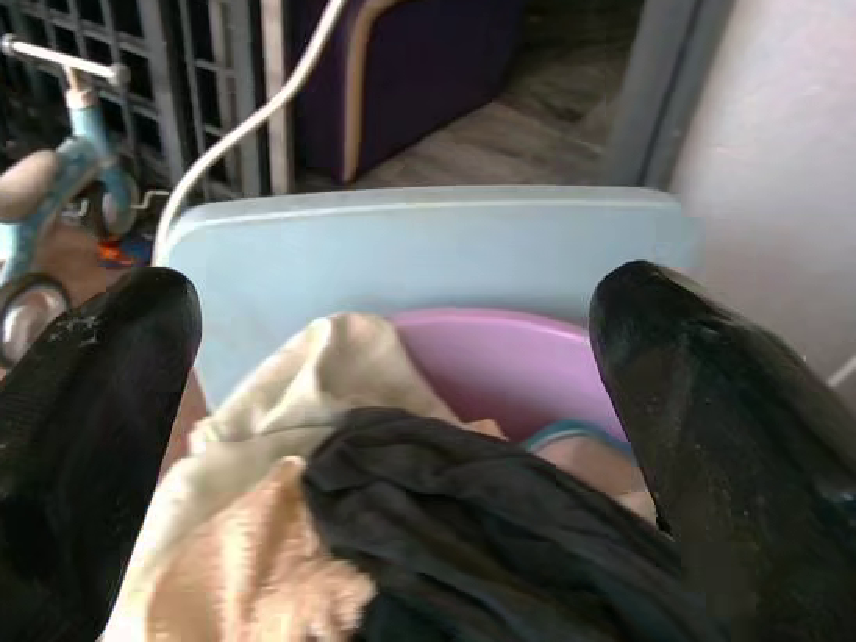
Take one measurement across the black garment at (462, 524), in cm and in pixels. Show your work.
Physical size ≈ 15.7 cm
Edge pixels: (317, 522), (654, 528)
Size in the image = √((654 − 317)² + (528 − 522)²) = 337 px
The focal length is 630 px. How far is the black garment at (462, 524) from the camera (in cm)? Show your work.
Depth = focal length × physical size / size in the image = 630 × 15.7 / 337 = 29.4 cm
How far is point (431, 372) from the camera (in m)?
0.412
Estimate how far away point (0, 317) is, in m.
1.009
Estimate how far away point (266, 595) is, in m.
0.239
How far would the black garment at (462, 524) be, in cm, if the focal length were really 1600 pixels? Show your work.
Depth = focal length × physical size / size in the image = 1600 × 15.7 / 337 = 74.5 cm
